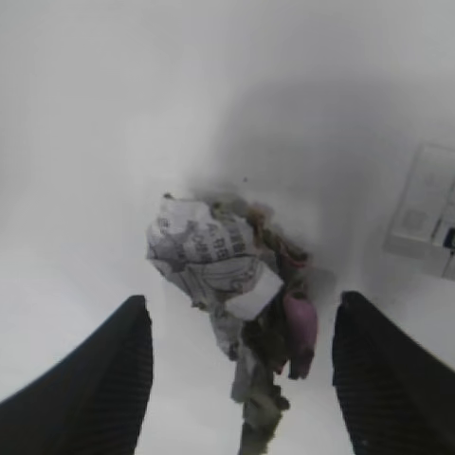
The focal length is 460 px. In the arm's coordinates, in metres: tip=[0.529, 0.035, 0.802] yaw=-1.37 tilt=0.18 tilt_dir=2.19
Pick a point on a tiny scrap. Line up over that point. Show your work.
Tiny scrap: at (239, 270)
Spot straight below the gripper: (239, 307)
Gap right in the picture ~ -0.001 m
Gap up in the picture ~ 0.009 m
Picture right, in the arm's axes = (cos(yaw), sin(yaw)) = (cos(-1.37), sin(-1.37)) = (0.199, -0.980)
Picture up, in the arm's axes = (-sin(yaw), cos(yaw)) = (0.980, 0.199)
Move = gap right * picture right + gap up * picture up = -0.001 * (0.199, -0.980) + 0.009 * (0.980, 0.199) = (0.009, 0.003) m
New position = tip + move = (0.529, 0.035) + (0.009, 0.003) = (0.538, 0.038) m
Length of the move = sqrt(0.009**2 + 0.003**2) = 0.009 m
Lined up before the move (within 0.02 m)? 0.009 < 0.02, so yes
